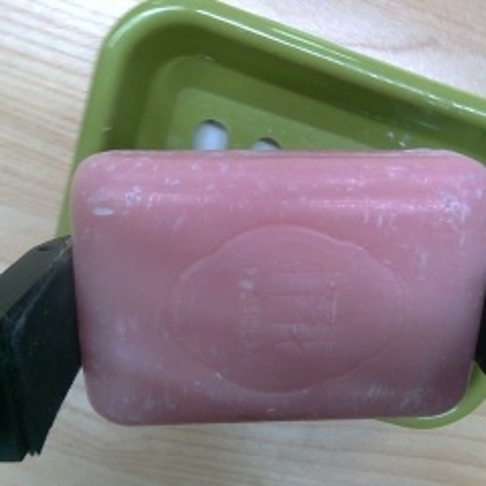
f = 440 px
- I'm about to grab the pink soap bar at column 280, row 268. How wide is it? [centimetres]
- 4.5cm.
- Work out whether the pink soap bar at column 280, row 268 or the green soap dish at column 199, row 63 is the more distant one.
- The green soap dish.
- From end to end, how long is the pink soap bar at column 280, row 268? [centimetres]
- 6.7cm.
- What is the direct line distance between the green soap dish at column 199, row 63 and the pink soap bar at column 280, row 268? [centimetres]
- 7.8cm.
